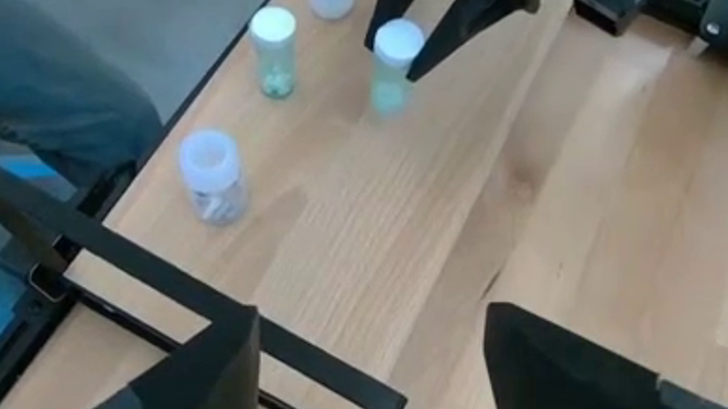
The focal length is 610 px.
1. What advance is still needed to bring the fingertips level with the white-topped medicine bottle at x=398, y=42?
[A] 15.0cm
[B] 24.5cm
B
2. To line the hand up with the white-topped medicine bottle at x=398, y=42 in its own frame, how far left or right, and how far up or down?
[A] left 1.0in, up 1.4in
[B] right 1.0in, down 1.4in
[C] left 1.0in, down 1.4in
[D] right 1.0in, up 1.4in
D
